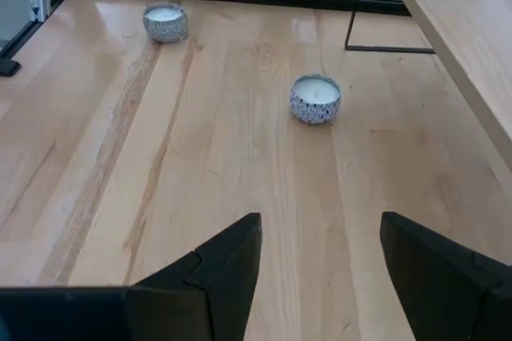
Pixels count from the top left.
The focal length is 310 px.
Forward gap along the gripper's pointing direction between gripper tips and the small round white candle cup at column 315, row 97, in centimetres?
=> 26.9
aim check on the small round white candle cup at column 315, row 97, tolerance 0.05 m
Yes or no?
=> yes
